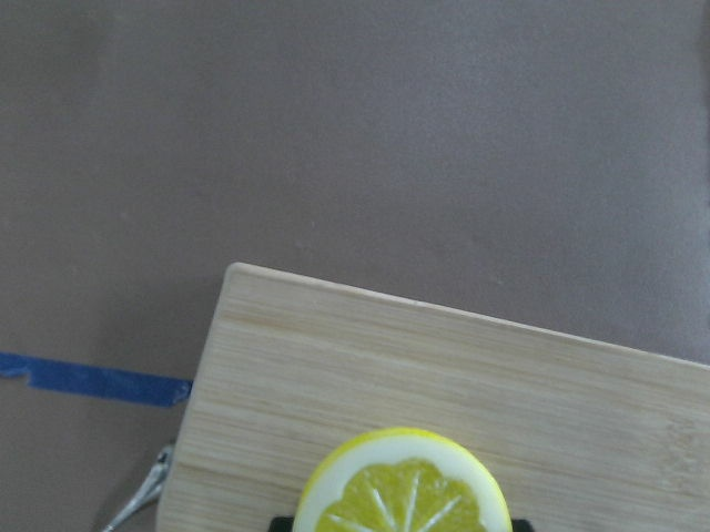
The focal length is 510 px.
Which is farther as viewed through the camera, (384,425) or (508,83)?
(508,83)

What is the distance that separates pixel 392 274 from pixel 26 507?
147 millimetres

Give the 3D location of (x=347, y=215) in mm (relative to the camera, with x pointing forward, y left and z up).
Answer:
(197, 3, 19)

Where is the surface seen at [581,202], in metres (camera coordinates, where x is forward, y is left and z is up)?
(0.203, -0.089, 0.025)

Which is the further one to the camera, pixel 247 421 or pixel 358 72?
pixel 358 72

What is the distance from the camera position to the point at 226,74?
20.8cm

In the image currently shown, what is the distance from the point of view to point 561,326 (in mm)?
191

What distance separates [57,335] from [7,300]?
0.023 m

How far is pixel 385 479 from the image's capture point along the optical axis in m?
0.121

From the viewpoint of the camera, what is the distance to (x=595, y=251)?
0.199m

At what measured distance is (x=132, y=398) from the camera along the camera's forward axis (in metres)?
0.179

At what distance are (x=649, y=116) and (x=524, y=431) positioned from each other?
0.142 meters

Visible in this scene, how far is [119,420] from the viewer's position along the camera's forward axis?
0.177 meters

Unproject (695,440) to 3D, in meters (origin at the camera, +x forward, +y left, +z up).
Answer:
(0.166, -0.110, -0.057)

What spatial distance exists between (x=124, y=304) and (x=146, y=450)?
0.052 metres

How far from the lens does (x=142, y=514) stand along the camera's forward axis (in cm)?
17.0

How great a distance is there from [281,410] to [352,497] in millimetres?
46

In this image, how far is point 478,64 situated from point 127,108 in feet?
0.473

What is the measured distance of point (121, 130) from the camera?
7.90 inches

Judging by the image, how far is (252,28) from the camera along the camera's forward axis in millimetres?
214

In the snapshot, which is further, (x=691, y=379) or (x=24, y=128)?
(x=24, y=128)
